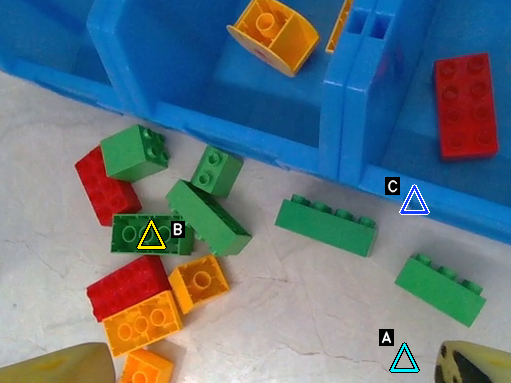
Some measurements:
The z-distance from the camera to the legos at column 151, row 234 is 32.9 cm.
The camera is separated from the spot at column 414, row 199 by 22.4 cm.
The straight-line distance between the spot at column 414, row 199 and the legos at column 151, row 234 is 20.4 cm.
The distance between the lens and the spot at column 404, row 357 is 26.2 cm.
